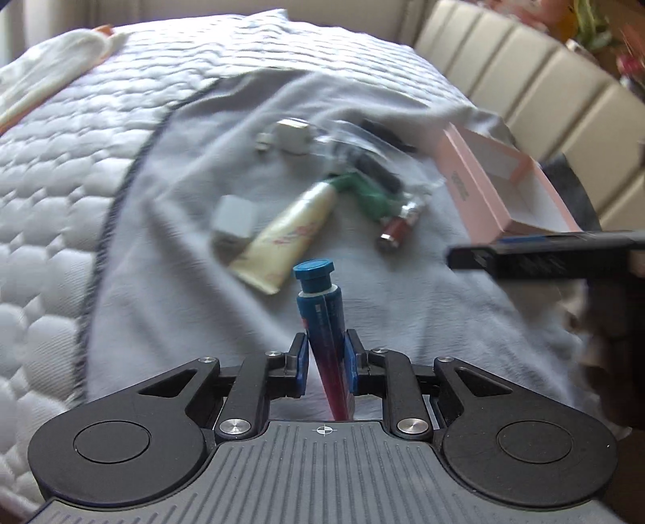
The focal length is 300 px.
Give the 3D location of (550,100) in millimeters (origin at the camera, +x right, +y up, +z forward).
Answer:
(533, 390, 475)

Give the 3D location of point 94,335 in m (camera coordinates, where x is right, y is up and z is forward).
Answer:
(-0.177, -0.054, 0.178)

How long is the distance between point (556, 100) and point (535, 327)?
1.860 feet

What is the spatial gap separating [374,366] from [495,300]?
10.11 inches

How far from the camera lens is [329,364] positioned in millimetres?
125

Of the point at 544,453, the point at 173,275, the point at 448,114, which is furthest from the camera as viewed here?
the point at 448,114

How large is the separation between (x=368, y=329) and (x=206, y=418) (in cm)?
18.1

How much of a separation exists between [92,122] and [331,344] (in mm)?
502

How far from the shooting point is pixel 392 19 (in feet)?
4.931

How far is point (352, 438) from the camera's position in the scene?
2.26 inches

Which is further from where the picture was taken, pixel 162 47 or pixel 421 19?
pixel 421 19

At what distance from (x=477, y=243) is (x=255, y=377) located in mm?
322

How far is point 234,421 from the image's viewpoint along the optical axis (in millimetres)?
62

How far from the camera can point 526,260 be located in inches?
5.40

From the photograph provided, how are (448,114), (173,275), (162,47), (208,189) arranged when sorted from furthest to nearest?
(162,47), (448,114), (208,189), (173,275)

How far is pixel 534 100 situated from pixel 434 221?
556 millimetres

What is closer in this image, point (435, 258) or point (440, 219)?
point (435, 258)

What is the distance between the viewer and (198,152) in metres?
0.317

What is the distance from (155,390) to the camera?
0.072 meters

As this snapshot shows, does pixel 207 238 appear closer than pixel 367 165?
Yes

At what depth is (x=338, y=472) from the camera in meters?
0.047

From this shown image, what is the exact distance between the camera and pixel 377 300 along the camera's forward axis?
26.0 centimetres

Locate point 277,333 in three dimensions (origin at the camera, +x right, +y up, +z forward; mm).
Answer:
(-35, -51, 220)
